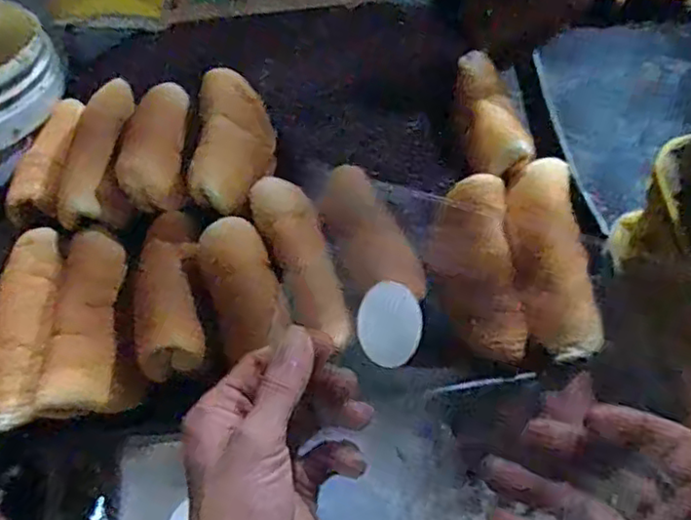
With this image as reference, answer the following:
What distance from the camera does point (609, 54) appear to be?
1.046 meters

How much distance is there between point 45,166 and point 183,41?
256 mm

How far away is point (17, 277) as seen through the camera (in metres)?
0.485

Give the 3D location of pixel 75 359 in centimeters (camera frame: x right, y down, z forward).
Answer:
(-19.2, 7.1, 45.2)

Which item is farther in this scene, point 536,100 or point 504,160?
point 536,100

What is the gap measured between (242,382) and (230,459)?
46mm

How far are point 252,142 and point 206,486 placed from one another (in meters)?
0.308

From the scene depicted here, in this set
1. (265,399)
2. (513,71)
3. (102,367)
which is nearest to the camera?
(265,399)

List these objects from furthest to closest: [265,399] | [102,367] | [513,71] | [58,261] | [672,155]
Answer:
[513,71]
[672,155]
[58,261]
[102,367]
[265,399]

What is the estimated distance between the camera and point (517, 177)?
53.2cm

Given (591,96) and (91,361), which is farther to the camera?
(591,96)

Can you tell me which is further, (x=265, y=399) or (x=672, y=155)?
(x=672, y=155)

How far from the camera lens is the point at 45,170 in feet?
1.755

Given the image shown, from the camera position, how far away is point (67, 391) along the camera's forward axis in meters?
0.436

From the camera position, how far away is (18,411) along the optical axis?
44.0 cm

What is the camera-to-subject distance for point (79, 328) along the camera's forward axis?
1.504 ft

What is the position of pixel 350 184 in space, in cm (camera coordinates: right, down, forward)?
(0.4, -6.2, 53.0)

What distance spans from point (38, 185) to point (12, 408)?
18.2 centimetres

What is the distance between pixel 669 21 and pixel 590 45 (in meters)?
0.150

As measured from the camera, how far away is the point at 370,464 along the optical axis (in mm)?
486

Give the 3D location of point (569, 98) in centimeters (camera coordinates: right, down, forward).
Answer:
(34.2, -24.8, 99.8)

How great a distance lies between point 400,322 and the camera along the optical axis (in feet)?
1.001

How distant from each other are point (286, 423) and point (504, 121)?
340 mm
